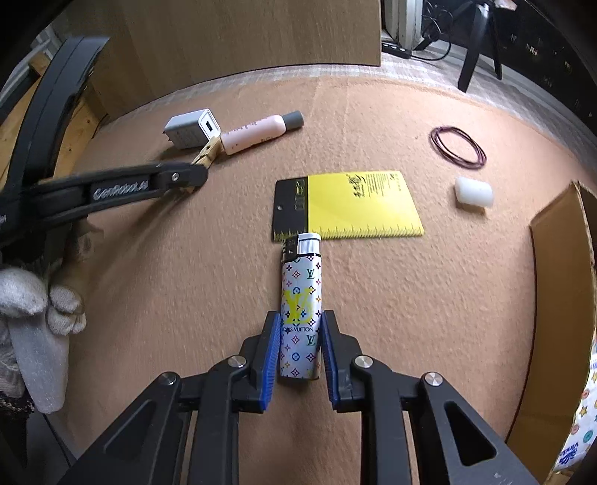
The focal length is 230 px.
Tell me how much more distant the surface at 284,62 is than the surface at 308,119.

4.7 centimetres

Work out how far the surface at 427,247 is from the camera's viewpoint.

13.1 centimetres

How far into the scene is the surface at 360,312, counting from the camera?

12.7 centimetres

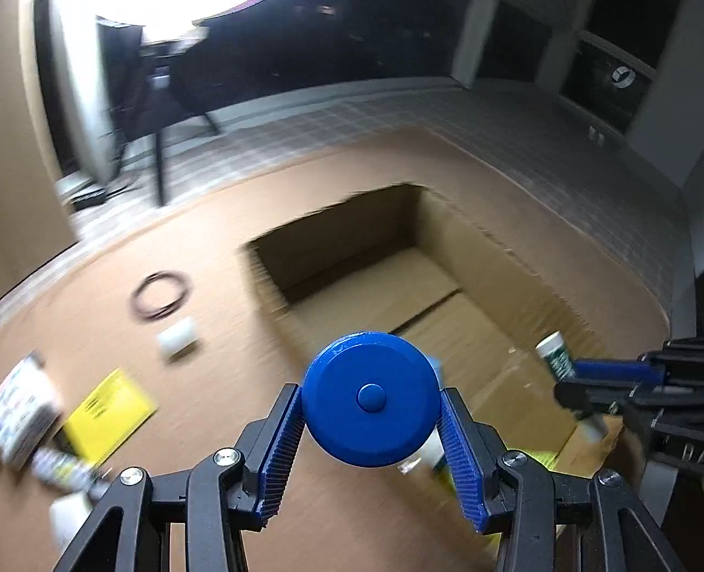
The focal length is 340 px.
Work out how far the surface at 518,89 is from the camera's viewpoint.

101.4 centimetres

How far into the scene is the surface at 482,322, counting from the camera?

27.5 centimetres

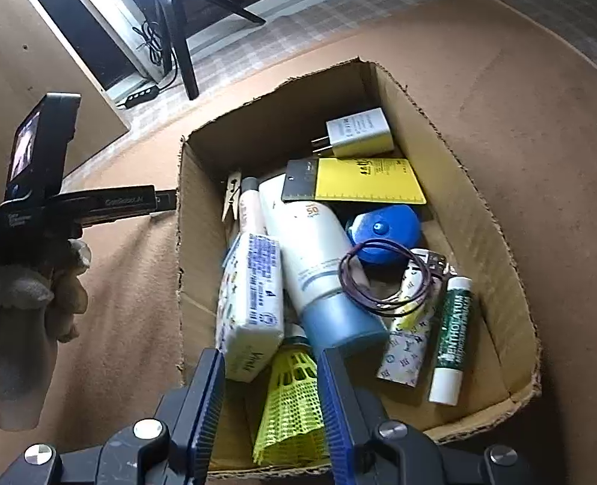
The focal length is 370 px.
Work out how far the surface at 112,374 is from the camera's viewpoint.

27.6 centimetres

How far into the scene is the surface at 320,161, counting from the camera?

27.8 centimetres

